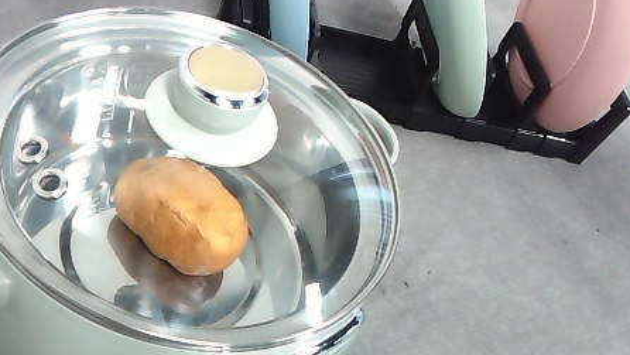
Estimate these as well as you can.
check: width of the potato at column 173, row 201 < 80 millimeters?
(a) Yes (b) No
(a) Yes
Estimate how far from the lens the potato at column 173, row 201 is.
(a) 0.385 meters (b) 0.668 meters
(a) 0.385 meters
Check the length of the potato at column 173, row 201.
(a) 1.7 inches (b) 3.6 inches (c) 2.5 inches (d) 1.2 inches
(b) 3.6 inches
